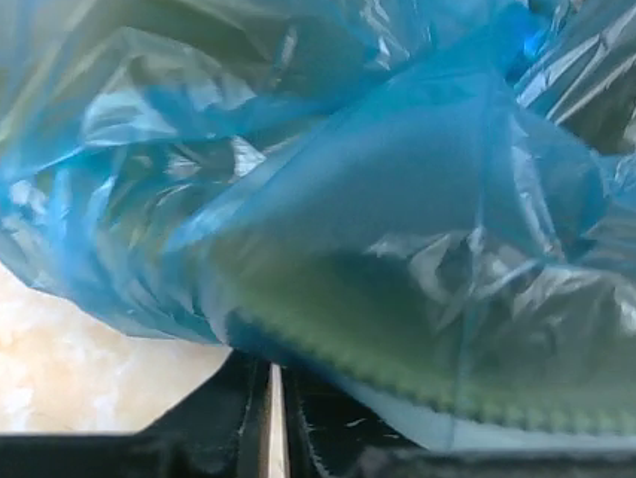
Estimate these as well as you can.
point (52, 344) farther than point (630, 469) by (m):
0.362
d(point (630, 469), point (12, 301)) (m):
0.446
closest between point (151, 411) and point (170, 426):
point (170, 426)
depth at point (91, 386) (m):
0.385
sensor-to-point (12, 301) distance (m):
0.407
